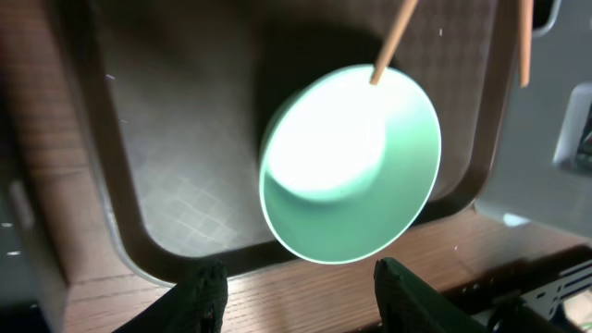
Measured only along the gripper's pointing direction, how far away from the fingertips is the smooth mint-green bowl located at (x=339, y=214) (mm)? 113
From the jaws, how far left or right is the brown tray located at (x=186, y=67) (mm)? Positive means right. -61
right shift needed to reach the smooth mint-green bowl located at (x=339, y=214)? yes
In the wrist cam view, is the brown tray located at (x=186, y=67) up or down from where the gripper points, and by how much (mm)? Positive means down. -49
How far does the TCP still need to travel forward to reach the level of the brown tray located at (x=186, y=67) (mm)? 102
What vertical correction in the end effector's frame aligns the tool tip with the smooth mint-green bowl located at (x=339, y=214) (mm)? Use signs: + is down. 56
